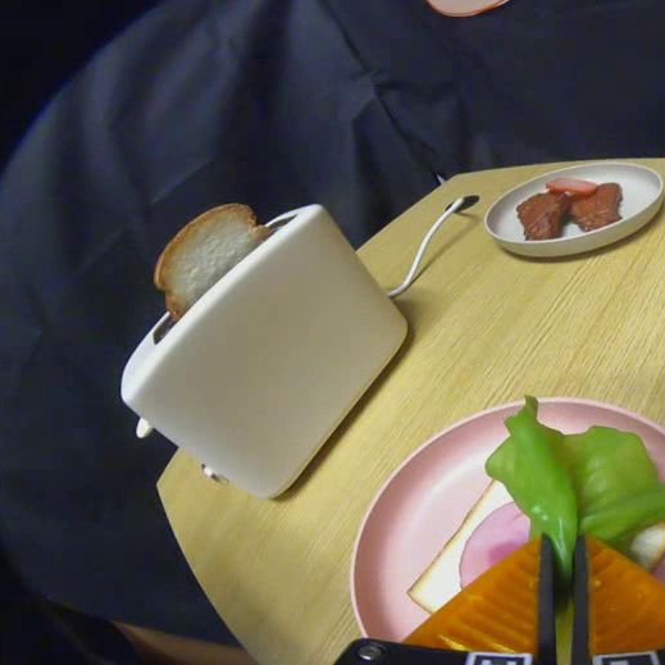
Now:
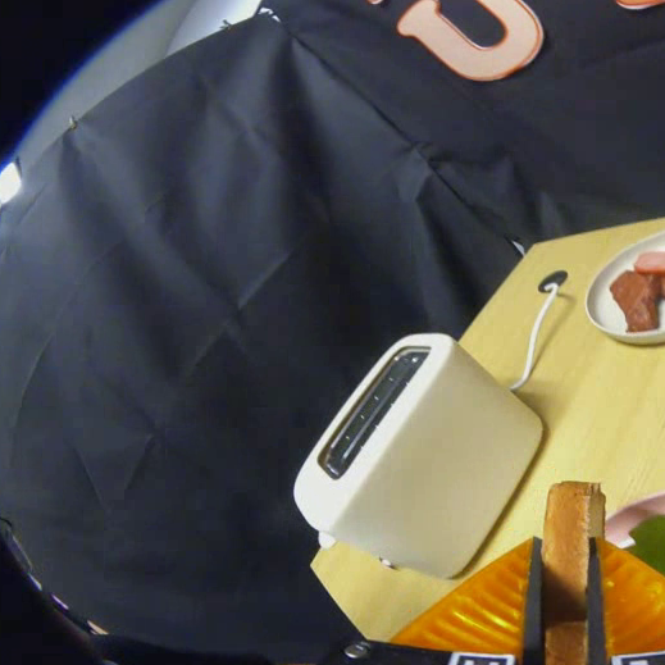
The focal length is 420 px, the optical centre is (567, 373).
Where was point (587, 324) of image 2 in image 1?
[484, 238]
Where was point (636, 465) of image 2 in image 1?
[503, 375]
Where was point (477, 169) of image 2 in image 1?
[421, 101]
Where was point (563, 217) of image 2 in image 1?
[493, 158]
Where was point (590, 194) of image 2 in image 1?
[524, 136]
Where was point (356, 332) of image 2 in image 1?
hidden
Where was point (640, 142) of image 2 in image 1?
[589, 89]
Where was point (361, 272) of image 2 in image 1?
[276, 186]
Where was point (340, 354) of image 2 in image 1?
hidden
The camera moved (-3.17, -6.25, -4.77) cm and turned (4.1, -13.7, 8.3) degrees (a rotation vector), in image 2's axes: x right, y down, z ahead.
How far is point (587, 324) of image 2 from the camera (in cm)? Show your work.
Match in image 1: (484, 238)
Lens distortion: too large to triangulate
Estimated depth ≈ 53.2 cm
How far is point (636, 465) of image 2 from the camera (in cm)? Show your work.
Match in image 1: (503, 375)
Lens distortion: too large to triangulate
Estimated depth ≈ 34.8 cm
